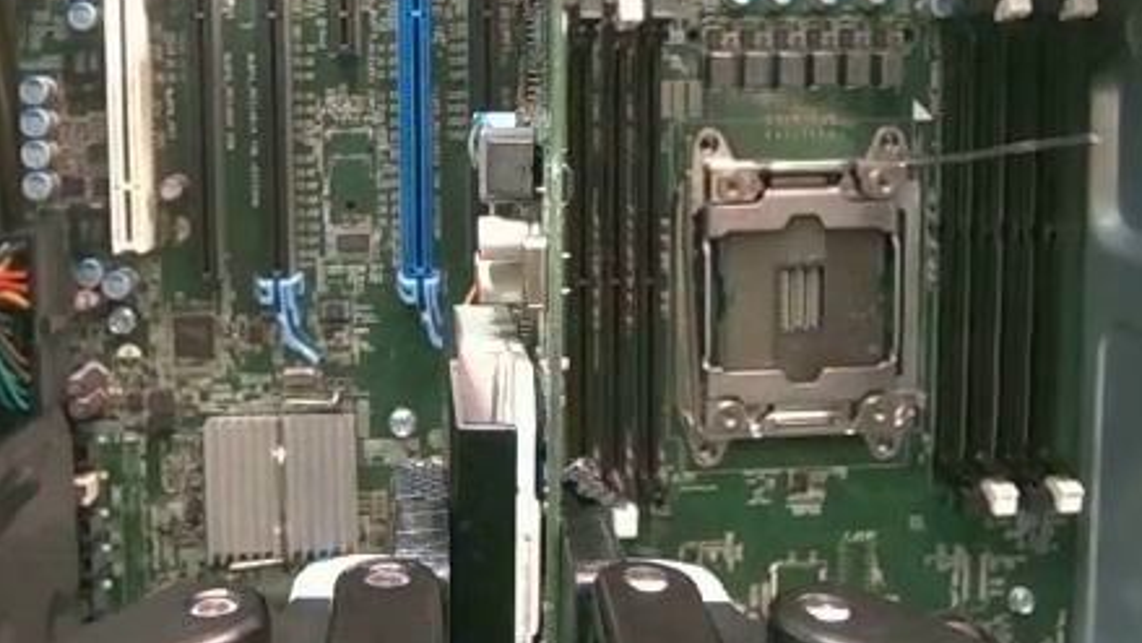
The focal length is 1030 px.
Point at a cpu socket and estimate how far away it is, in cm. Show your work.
Pixel: (797, 251)
Edge pixels: (796, 163), (799, 437)
Span in pixels = sqrt((799 - 796)**2 + (437 - 163)**2) = 274 px
Actual span ~ 8.3 cm
Depth = focal length * actual span / span in pixels = 1030 * 8.3 / 274 = 31.2 cm
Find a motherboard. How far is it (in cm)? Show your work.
Pixel: (784, 61)
Edge pixels: (25, 191), (1081, 203)
Span in pixels = sqrt((1081 - 25)**2 + (203 - 191)**2) = 1056 px
Actual span ~ 31.7 cm
Depth = focal length * actual span / span in pixels = 1030 * 31.7 / 1056 = 30.9 cm
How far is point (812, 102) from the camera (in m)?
0.308
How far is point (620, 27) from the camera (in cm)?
29.1
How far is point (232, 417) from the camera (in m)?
0.301
